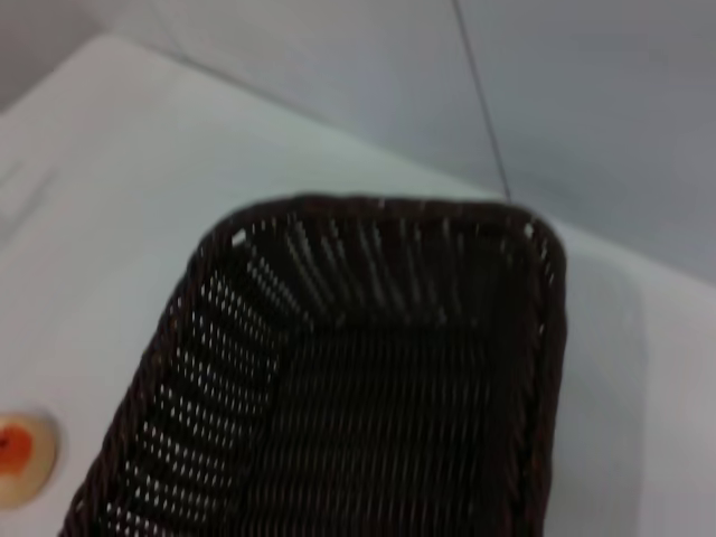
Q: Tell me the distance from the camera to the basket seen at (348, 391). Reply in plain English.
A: It's 40.4 centimeters away.
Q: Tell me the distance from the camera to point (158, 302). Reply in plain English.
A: It's 50.9 centimeters away.
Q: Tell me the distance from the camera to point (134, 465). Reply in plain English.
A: It's 34.5 centimeters away.
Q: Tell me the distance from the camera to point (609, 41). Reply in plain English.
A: It's 28.9 centimeters away.
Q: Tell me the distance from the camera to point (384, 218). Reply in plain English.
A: It's 36.3 centimeters away.
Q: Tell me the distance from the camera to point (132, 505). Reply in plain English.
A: It's 34.3 centimeters away.
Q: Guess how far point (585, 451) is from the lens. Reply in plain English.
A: The depth is 34.8 centimeters.
